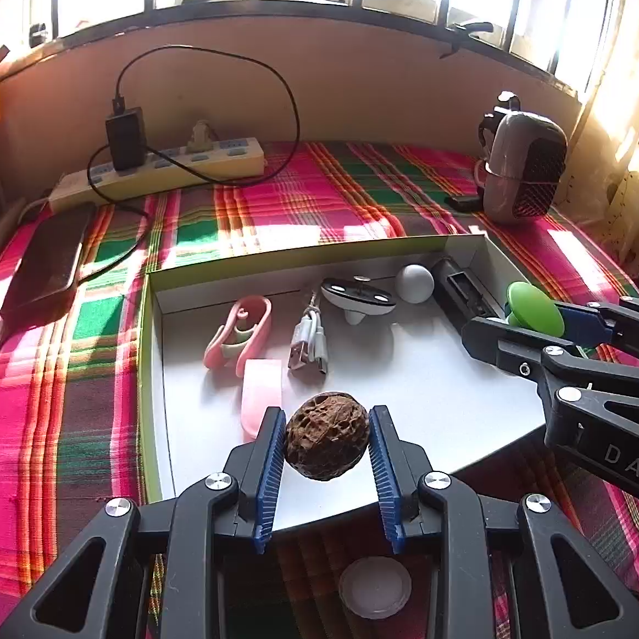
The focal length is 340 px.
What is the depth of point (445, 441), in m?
0.16
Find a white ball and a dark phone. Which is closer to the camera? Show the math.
White ball: pixel (415, 285), depth: about 21.2 cm
Dark phone: pixel (43, 287), depth: about 18.9 cm
Depths: 18.9 < 21.2
Closer: dark phone
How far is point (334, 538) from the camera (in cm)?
12.8
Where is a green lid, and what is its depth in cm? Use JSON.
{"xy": [534, 310], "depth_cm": 12.4}
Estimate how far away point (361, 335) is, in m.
0.20
